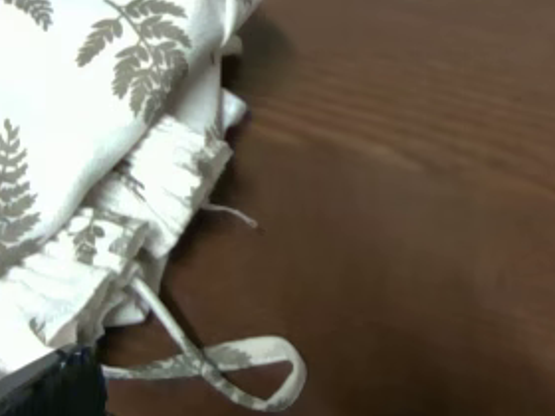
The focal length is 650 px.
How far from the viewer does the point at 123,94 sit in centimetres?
25.0

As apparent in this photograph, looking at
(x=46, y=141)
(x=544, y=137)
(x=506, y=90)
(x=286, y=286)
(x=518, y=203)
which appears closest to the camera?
(x=46, y=141)

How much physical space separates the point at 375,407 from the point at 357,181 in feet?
0.37

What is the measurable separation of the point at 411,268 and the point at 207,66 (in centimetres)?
12.6

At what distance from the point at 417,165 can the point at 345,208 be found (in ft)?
0.15

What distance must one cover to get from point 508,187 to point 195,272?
0.502 feet

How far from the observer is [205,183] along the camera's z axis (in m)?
0.27

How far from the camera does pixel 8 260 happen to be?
229mm

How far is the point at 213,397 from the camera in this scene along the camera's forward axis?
9.69 inches

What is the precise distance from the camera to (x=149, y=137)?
26.0cm

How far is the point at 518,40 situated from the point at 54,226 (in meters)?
0.30

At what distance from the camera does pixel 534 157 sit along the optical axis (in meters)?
0.32

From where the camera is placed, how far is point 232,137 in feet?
1.10

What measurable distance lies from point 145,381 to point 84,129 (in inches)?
3.68

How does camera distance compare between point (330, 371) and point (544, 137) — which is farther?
point (544, 137)

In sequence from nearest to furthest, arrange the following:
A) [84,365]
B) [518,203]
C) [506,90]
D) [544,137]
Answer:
[84,365]
[518,203]
[544,137]
[506,90]

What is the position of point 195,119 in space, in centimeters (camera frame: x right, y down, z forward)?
(-3.4, -3.8, 28.4)

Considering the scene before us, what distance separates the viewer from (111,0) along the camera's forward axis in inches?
10.33

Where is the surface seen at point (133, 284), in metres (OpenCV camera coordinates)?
(-0.049, 0.026, 0.245)

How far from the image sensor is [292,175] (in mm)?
316

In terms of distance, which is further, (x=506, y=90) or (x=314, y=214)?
(x=506, y=90)

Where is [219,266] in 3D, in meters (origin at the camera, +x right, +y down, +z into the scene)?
(-0.023, 0.024, 0.284)

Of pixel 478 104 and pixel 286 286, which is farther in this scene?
pixel 478 104
